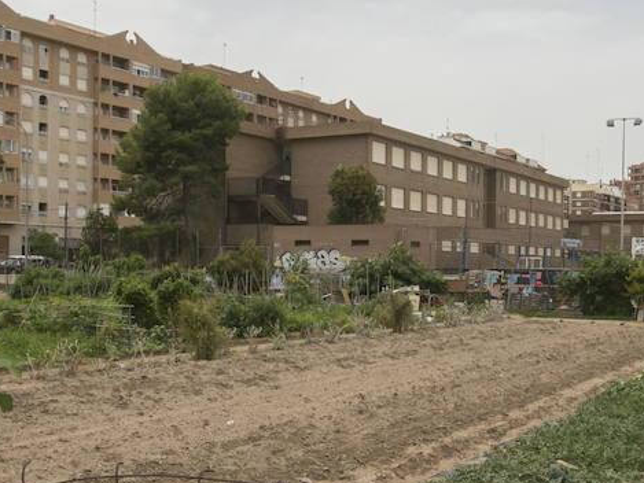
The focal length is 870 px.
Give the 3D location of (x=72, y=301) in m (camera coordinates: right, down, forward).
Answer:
(-5.56, 1.32, 19.17)

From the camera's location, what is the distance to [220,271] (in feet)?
106

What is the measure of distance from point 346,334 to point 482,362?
5.35m

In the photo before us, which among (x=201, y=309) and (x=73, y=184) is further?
(x=73, y=184)

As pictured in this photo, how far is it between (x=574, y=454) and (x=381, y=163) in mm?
49490

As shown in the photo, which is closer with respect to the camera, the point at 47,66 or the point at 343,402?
the point at 343,402

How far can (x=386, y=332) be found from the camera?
894 inches

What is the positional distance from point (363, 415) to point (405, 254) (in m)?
23.2

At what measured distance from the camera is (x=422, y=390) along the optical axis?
12787mm

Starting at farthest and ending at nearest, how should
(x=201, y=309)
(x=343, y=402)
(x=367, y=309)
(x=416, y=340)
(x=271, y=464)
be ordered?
(x=367, y=309) > (x=416, y=340) > (x=201, y=309) > (x=343, y=402) > (x=271, y=464)

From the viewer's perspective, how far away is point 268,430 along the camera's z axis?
9524 millimetres

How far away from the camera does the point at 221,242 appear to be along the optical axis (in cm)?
5640

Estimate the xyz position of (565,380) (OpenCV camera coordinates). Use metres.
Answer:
(3.97, 2.28, 14.41)

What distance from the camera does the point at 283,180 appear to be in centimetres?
6092

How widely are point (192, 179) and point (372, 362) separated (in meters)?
39.1

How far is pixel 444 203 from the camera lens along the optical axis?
214 ft

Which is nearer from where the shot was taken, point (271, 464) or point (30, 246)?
point (271, 464)

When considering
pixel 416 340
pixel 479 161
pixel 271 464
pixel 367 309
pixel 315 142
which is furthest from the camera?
pixel 479 161

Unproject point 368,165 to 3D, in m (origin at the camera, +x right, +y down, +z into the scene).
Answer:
(2.96, -4.92, 55.77)

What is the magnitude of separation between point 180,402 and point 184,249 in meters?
43.1

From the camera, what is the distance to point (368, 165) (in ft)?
183

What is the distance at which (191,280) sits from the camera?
2018cm

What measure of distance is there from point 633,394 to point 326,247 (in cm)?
4035
